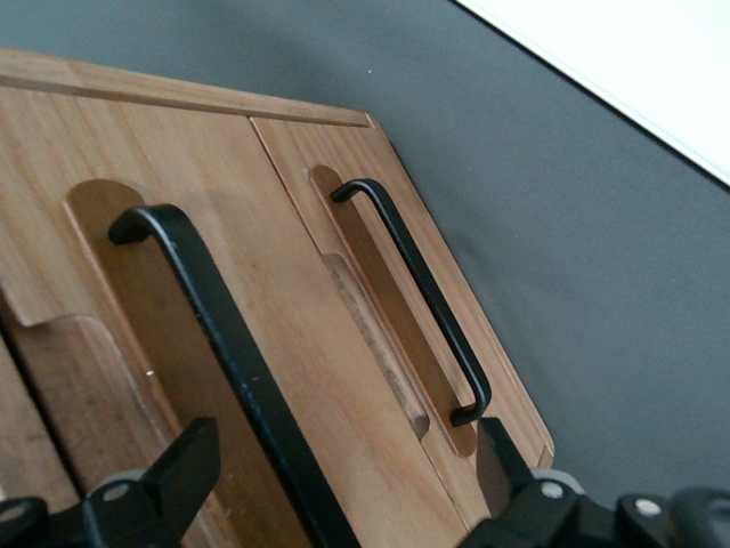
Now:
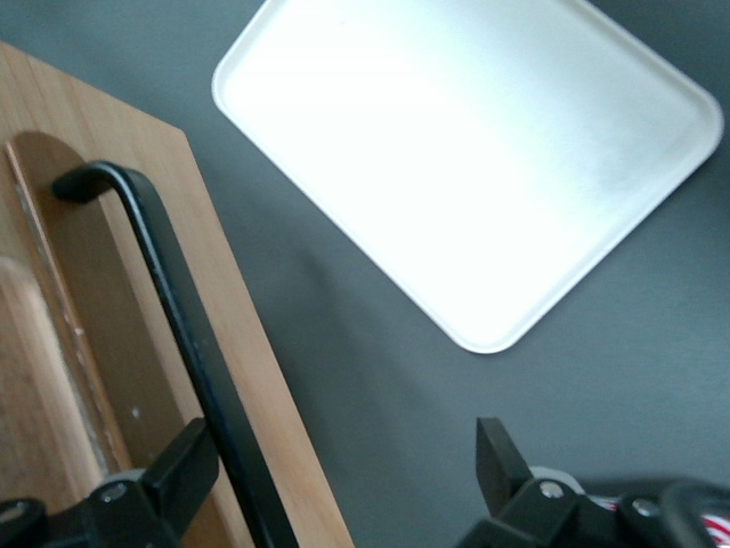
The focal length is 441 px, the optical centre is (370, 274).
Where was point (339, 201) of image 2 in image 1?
[570, 44]
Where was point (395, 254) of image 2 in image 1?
[660, 100]
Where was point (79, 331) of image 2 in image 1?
moved
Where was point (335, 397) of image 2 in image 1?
[574, 295]
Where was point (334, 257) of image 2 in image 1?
[566, 121]
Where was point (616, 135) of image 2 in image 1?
out of view
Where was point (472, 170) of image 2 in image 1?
out of view
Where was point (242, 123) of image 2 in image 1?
out of view
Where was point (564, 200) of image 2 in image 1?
out of view
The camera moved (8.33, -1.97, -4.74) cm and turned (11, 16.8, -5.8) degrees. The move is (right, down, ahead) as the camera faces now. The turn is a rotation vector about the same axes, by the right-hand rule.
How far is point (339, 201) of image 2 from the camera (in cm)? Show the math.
In image 1: (570, 44)
Lens distortion: small
With the camera's turn undone = (570, 44) rotated by (-11, -16.8, 5.8) degrees = (435, 169)
Disparity in x = 435 − 339 = 96 px
Pixels from centre = 435 − 370 = 65 px
Depth = (focal length × move right − pixels from centre × move ahead) ÷ disparity = (441 × 8.33 − 65 × (-4.74)) ÷ 96 = (3673.53 − (-308.1)) ÷ 96 = 3981.63 ÷ 96 = 41.5 cm
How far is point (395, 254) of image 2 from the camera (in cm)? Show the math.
In image 1: (660, 100)
Lens distortion: small
With the camera's turn undone = (660, 100) rotated by (-11, -16.8, 5.8) degrees = (501, 227)
Disparity in x = 501 − 395 = 106 px
Pixels from centre = 501 − 370 = 131 px
Depth = (focal length × move right − pixels from centre × move ahead) ÷ disparity = (441 × 8.33 − 131 × (-4.74)) ÷ 106 = (3673.53 − (-620.94)) ÷ 106 = 4294.47 ÷ 106 = 40.5 cm
